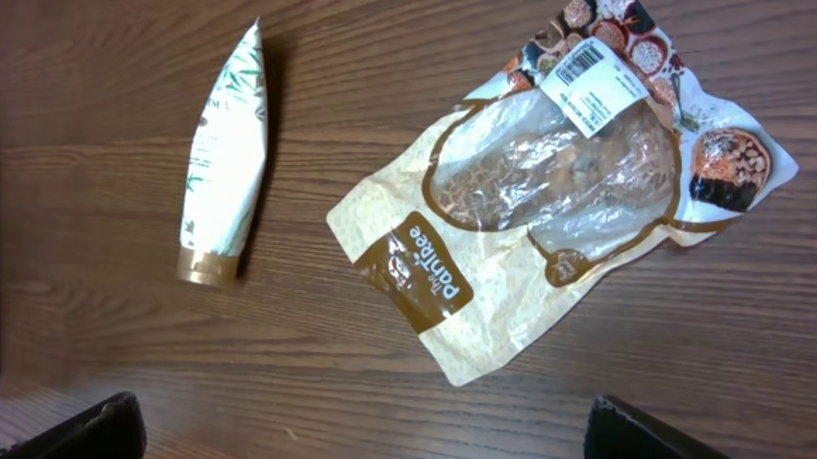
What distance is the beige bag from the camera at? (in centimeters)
Approximately 25.3 centimeters
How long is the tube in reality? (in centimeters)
Approximately 19.8 centimeters
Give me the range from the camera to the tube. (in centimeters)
Approximately 36.1 centimeters
